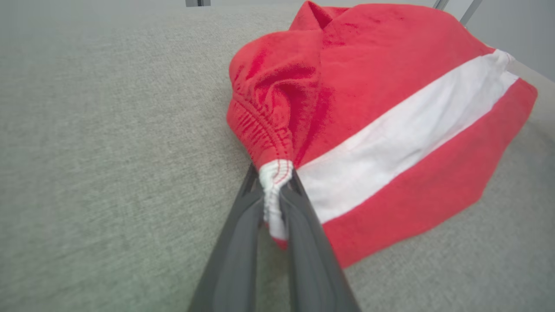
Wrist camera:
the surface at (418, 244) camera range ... 4 inches
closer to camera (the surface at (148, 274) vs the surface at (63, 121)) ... the surface at (148, 274)
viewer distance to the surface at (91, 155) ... 4 inches
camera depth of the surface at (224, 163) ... 4 inches
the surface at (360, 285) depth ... 3 inches
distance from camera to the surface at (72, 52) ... 6 inches
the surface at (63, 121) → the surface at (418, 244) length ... 8 inches
